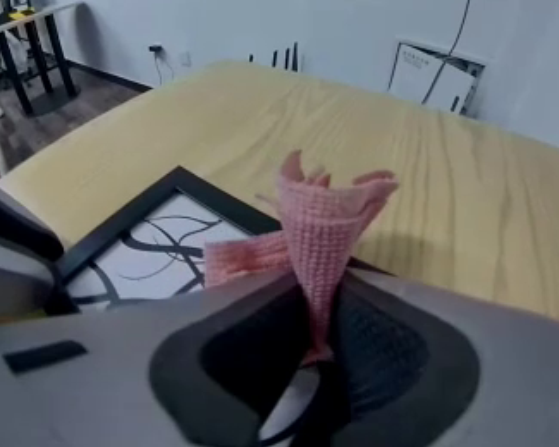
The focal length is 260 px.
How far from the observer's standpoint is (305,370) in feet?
0.40

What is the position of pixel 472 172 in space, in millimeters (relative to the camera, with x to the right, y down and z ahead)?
(156, -33, 174)

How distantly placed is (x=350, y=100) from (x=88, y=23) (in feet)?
8.48

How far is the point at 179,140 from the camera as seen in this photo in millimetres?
209

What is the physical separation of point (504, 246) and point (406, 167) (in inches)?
3.57

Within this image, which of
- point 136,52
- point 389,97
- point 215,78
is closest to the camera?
point 389,97

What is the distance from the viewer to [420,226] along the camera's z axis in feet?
0.49

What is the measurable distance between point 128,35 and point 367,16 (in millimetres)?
1688

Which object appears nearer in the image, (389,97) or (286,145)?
(286,145)

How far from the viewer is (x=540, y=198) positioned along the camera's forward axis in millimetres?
152

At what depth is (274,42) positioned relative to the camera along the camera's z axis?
92.7 cm

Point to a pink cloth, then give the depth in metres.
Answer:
(325, 212), 0.086 metres

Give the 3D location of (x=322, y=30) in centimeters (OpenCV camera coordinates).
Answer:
(13.6, -65.8, 71.2)

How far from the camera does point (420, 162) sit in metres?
0.18

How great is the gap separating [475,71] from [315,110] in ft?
2.35

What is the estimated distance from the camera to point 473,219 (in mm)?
149

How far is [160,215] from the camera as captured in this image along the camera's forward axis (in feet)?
0.49

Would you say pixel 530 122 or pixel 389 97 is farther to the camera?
pixel 530 122
